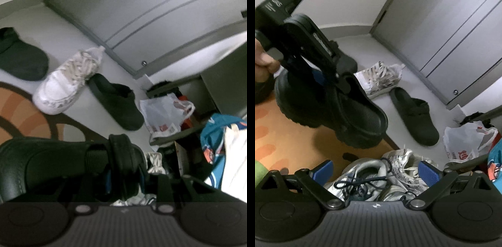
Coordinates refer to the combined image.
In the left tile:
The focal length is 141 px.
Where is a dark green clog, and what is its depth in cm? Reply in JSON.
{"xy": [118, 102], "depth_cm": 47.7}
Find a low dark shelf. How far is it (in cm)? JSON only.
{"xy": [235, 80], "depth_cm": 48.5}
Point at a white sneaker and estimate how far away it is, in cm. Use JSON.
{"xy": [65, 91], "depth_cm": 31.8}
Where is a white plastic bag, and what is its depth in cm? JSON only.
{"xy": [163, 115], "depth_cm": 66.0}
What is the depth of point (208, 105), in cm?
93.7
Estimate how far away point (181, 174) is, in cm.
60.5
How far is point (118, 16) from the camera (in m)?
0.520
